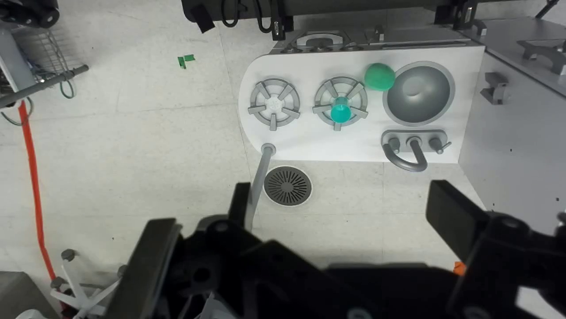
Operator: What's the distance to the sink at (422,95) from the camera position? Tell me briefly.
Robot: Relative to the camera, the sink at (422,95) sits at a depth of 809 millimetres.
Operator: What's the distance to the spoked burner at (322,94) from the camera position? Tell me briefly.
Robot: Relative to the camera, the spoked burner at (322,94) sits at a depth of 838 millimetres.
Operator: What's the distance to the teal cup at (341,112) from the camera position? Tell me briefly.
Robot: Relative to the camera, the teal cup at (341,112) sits at a depth of 819 millimetres.
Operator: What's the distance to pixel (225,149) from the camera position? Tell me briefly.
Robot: Relative to the camera, pixel (225,149) sits at a depth of 1590 millimetres.
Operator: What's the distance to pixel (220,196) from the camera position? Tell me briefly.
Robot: Relative to the camera, pixel (220,196) sits at a depth of 1750 millimetres.
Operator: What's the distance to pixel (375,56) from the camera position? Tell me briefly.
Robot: Relative to the camera, pixel (375,56) sits at a depth of 782 millimetres.
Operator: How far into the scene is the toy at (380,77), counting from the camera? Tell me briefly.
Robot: The z-distance from the camera to the toy at (380,77) is 762 millimetres.
